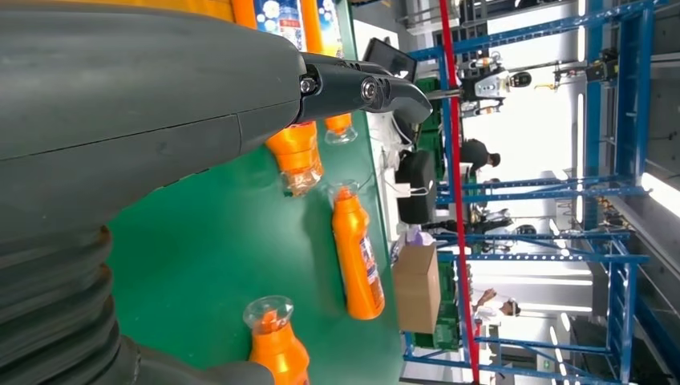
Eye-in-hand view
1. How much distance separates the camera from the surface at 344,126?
63.7 cm
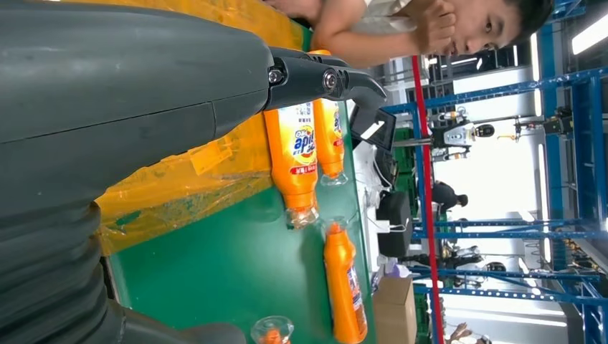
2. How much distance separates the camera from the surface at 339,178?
70.4 cm
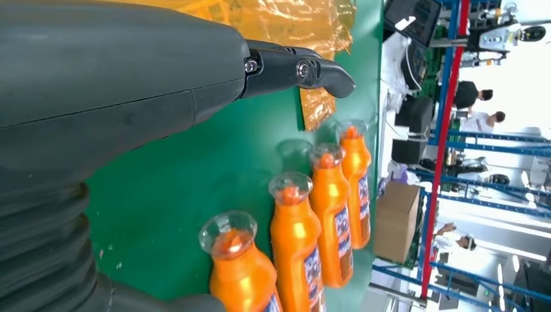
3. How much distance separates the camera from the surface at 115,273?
23.2 cm
